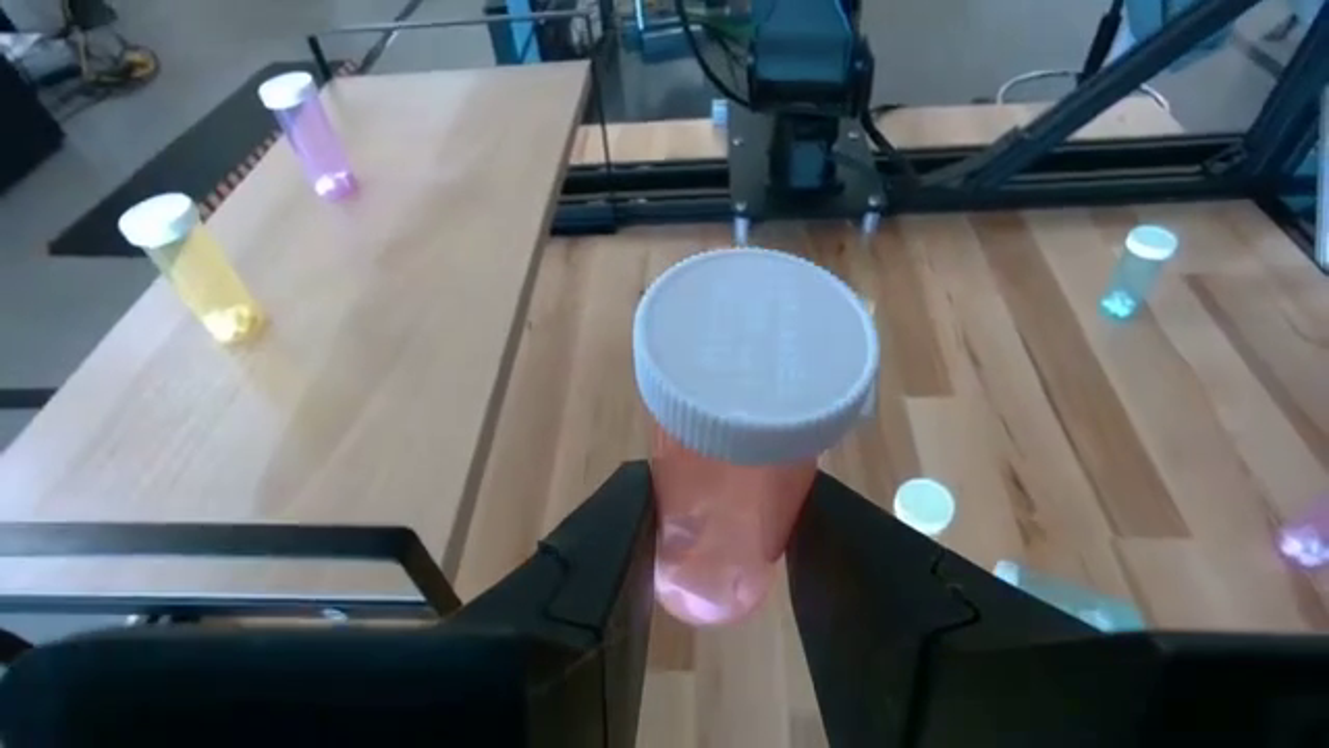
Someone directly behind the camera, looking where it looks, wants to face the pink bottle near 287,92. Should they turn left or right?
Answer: left
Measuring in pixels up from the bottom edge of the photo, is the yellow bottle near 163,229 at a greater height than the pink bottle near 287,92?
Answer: no
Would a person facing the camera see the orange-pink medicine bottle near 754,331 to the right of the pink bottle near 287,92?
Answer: no
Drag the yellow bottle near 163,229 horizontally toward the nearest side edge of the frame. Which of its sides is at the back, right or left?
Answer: right
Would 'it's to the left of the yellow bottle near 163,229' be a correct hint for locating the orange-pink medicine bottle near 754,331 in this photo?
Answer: no
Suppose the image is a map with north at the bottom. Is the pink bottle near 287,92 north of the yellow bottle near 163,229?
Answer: no
